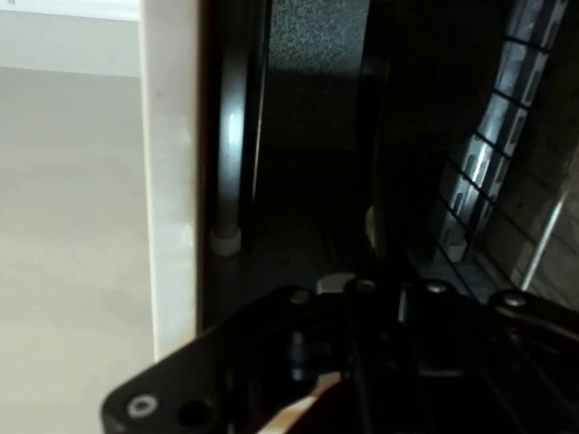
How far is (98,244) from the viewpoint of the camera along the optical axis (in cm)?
171.2

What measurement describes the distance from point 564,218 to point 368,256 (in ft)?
0.42

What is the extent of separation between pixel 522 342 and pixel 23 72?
2526 mm

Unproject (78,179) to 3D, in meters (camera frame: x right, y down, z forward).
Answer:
(-0.839, -0.148, 1.865)

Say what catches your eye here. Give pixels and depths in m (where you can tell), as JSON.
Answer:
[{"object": "smooth cylindrical tube", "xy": [232, 129], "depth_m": 0.242}, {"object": "dark wire rack", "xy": [511, 99]}, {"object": "speckled grey panel", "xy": [321, 32], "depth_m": 0.346}, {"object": "thin shiny rod", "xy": [543, 244]}]

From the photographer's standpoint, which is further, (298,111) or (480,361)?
(298,111)

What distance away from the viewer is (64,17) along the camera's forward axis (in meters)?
2.02

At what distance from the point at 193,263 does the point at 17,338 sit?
5.327 feet

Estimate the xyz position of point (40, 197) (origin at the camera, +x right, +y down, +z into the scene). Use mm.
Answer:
(-951, -77, 1797)

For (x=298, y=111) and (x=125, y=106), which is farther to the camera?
(x=125, y=106)

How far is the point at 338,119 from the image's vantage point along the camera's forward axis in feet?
1.22

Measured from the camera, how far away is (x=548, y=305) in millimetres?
118

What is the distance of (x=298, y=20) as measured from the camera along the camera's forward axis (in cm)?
34.0

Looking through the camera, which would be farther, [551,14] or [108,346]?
[108,346]

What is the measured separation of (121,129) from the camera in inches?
80.56

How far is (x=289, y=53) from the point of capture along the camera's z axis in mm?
348

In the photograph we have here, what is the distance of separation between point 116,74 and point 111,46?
13.6 cm

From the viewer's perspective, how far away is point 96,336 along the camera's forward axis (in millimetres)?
1529
